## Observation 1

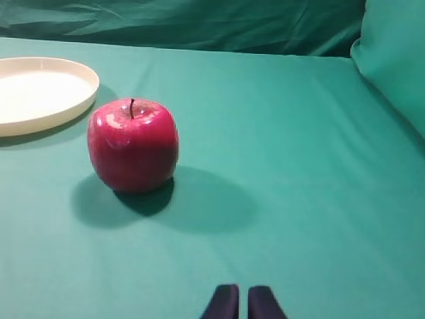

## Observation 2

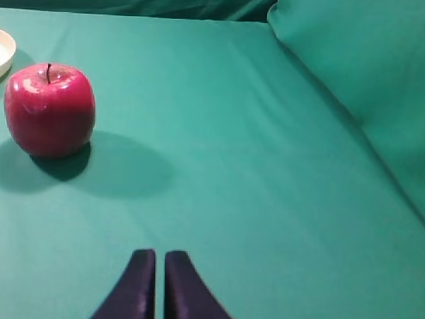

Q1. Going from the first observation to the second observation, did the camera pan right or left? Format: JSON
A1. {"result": "right"}

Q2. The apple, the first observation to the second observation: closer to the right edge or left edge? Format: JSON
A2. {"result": "left edge"}

